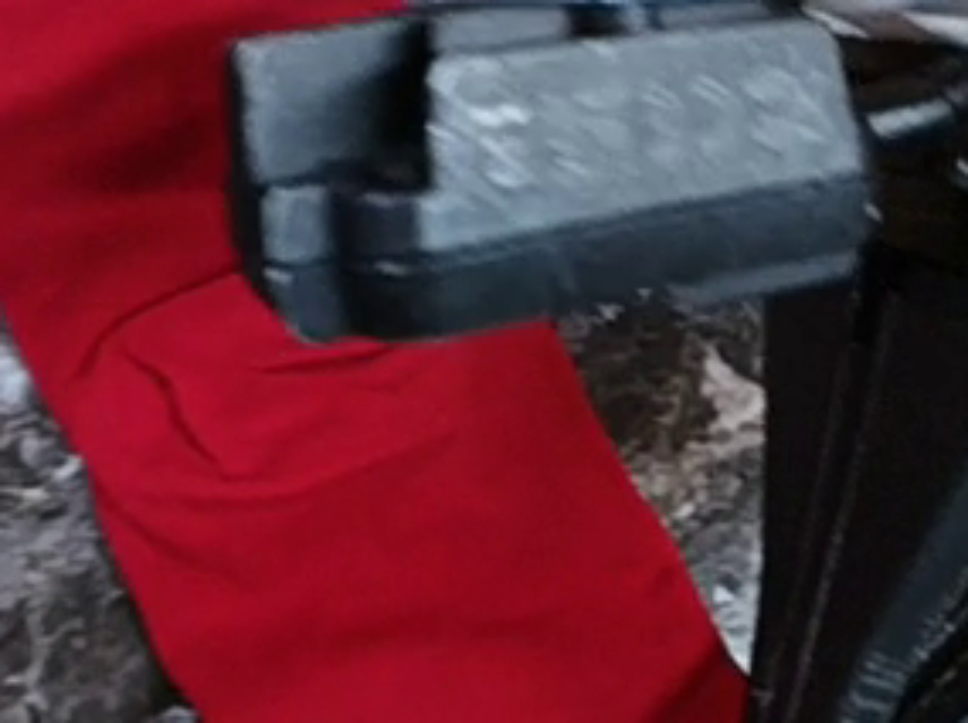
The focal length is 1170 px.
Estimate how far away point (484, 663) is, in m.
0.173
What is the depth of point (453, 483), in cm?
17.7
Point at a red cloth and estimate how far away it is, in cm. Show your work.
Position in the image: (416, 602)
Edge pixels: (110, 540), (549, 333)
Apparent size = √((549 - 110)² + (540 - 333)²) = 485 px
Actual size ≈ 7.7 cm
Distance from the camera = focal length · actual size / apparent size = 1170 · 7.7 / 485 = 18.6 cm
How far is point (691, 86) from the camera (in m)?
0.084
